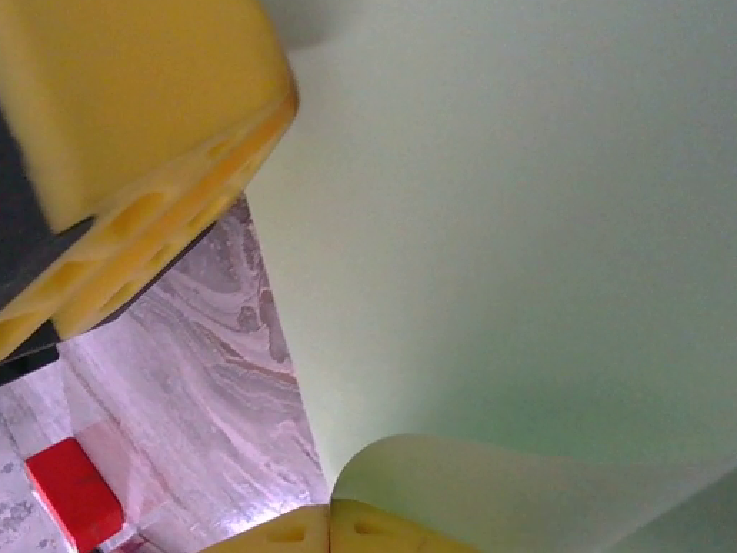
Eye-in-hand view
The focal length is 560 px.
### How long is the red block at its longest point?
Approximately 64 mm

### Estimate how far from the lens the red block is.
Approximately 317 mm

